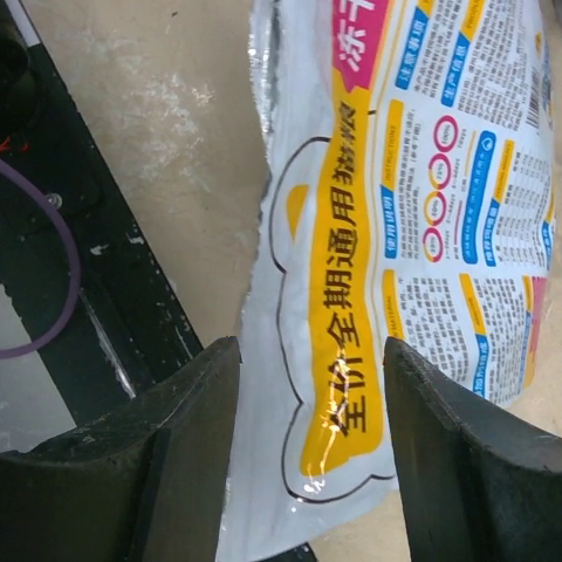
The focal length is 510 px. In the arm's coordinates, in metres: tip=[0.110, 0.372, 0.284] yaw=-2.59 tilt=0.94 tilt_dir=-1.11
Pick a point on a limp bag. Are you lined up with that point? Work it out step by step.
Limp bag: pixel (403, 82)
Spot straight below the gripper: (295, 372)
Gap right in the image: about 0.051 m
Gap up in the image: about 0.130 m
Image right, in the arm's axes = (cos(yaw), sin(yaw)) = (cos(-2.59), sin(-2.59)) = (-0.852, -0.524)
Image up, in the arm's axes = (-sin(yaw), cos(yaw)) = (0.524, -0.852)
Move = gap right * image right + gap up * image up = 0.051 * (-0.852, -0.524) + 0.130 * (0.524, -0.852) = (0.025, -0.137) m
Goal = tip + move = (0.110, 0.372) + (0.025, -0.137) = (0.135, 0.235) m
Distance to move = sqrt(0.025^2 + (-0.137)^2) = 0.139 m
Lined up (within 0.02 m)? 0.139 >= 0.02, so no
